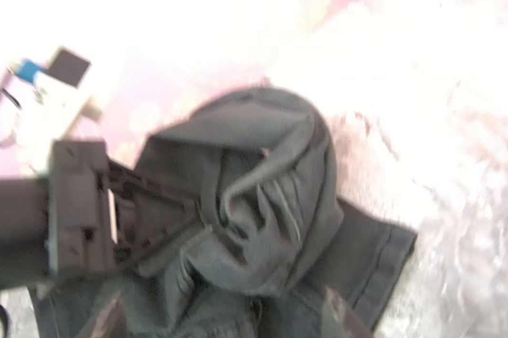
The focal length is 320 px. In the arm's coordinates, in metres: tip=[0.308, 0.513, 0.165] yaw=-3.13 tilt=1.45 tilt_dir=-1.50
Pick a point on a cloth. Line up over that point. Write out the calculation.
Cloth: pixel (225, 295)
Going straight down, the gripper lands: below the image
Gap right in the image ≈ -0.040 m
Gap up in the image ≈ 0.064 m
Image right, in the arm's axes = (cos(yaw), sin(yaw)) = (cos(-3.13), sin(-3.13)) = (-1.000, -0.012)
Image up, in the arm's axes = (-sin(yaw), cos(yaw)) = (0.012, -1.000)
Move = gap right * image right + gap up * image up = -0.040 * (-1.000, -0.012) + 0.064 * (0.012, -1.000) = (0.041, -0.064) m
New position = tip + move = (0.308, 0.513) + (0.041, -0.064) = (0.349, 0.449) m
Distance to move = sqrt(0.041^2 + (-0.064)^2) = 0.076 m
Lined up before the move (within 0.02 m)? 0.076 >= 0.02, so no
